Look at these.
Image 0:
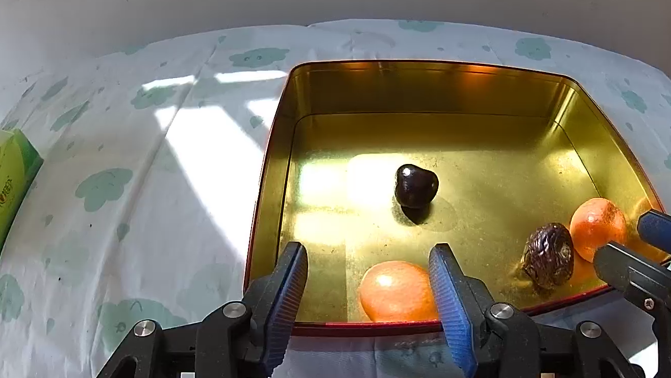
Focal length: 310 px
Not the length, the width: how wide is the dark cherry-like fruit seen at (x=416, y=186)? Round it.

1 inch

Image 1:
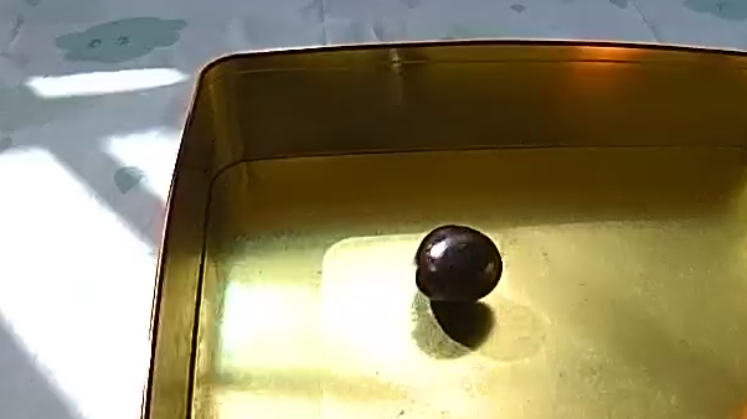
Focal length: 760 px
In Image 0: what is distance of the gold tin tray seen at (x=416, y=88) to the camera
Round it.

9 inches

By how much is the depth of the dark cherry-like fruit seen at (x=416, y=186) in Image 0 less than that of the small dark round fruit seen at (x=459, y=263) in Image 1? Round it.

2 inches

